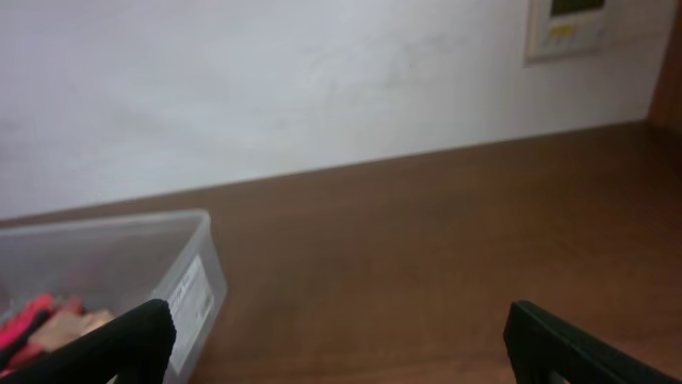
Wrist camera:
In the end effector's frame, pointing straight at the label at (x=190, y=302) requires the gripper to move down.
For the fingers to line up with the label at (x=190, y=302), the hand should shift 0.132 m to the left.
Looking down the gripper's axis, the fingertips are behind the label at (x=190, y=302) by 0.163 m.
